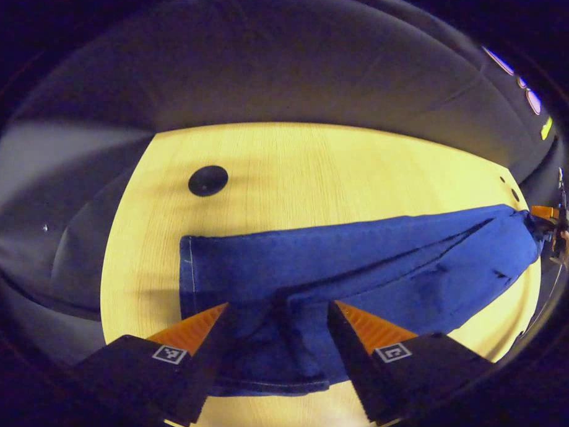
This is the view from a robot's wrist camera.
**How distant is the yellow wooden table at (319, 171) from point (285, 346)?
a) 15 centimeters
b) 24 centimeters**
b)

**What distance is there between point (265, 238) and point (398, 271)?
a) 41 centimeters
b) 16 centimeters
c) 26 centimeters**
b)

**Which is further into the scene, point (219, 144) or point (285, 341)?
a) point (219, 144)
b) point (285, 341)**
a)

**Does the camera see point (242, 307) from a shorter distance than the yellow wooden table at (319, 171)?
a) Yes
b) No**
a)

